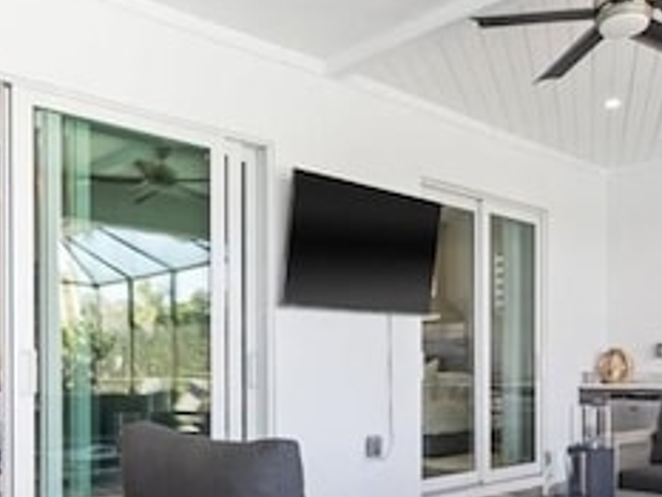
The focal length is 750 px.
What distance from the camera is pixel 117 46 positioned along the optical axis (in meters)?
4.08

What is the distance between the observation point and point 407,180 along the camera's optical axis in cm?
553

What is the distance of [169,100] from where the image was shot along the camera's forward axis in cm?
424

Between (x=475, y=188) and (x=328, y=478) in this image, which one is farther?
(x=475, y=188)

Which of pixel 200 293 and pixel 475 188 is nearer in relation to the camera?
pixel 200 293

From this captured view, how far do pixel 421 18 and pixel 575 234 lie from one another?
3489 mm

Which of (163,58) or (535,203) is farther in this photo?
(535,203)

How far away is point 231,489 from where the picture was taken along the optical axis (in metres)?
1.87

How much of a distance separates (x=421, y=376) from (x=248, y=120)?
2.26 meters

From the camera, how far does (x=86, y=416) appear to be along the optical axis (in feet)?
12.3

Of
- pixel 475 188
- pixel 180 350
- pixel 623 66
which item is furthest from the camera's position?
pixel 475 188

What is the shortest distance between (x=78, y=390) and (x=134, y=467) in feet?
5.30

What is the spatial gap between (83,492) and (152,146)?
1.89 meters

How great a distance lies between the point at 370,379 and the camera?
5.06m

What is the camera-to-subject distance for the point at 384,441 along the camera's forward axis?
16.6 ft

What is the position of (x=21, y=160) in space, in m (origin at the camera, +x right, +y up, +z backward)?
(-1.46, 0.38, -3.63)

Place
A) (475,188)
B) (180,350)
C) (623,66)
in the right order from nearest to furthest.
(180,350) → (623,66) → (475,188)

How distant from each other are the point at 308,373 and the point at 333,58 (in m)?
1.98

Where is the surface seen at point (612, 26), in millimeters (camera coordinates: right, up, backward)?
(1103, 835, -3151)

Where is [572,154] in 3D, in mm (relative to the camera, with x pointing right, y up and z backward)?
(2188, 786, -7063)

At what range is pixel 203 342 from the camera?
427cm

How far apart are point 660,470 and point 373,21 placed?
10.2 feet

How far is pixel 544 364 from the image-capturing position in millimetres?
6595
